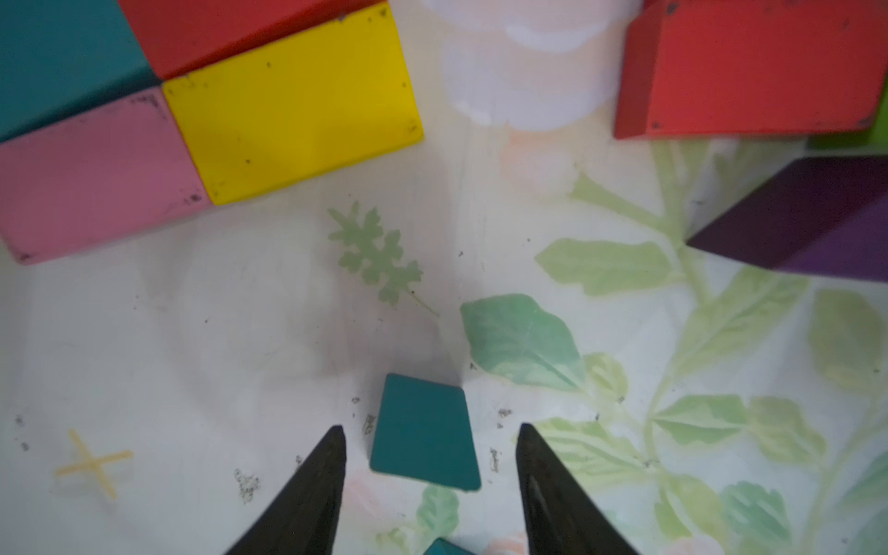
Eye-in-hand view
**Question:** camera to the teal wooden triangular block at <423, 447> distance pls
I need it in centimetres. Answer in a sentence.
**Answer:** From the look of it, the teal wooden triangular block at <423, 447> is 9.0 centimeters from the camera.

**Question:** Measured side to side, is the teal wooden triangular block at <423, 447> larger than 1 centimeter?
**Answer:** Yes

